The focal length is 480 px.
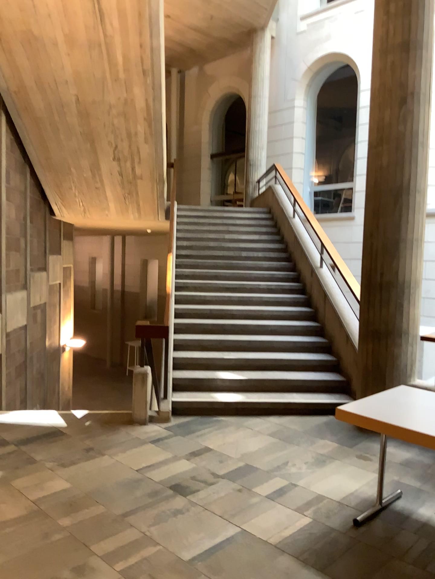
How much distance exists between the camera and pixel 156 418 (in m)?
4.69

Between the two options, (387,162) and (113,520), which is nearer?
(113,520)

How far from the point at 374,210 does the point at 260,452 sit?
94.6 inches

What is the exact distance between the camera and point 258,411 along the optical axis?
4918 millimetres

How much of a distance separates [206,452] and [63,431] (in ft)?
4.35

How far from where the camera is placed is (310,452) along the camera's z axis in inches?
155

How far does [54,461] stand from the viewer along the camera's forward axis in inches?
144

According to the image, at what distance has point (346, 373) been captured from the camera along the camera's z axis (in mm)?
4840

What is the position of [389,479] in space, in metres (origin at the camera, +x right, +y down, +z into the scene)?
(1.25, 1.42, 3.47)

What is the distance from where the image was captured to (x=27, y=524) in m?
2.78

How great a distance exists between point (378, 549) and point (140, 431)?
229 centimetres

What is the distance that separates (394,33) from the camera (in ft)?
14.1

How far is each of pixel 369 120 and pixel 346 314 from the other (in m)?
1.86

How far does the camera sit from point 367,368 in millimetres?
4586

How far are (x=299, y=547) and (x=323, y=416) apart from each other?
7.38ft

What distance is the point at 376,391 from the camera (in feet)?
15.1

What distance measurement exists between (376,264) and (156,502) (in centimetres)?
281

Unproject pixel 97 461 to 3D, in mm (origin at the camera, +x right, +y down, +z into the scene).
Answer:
(-909, 1361, 3664)

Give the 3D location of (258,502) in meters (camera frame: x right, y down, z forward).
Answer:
(0.27, 1.42, 3.12)
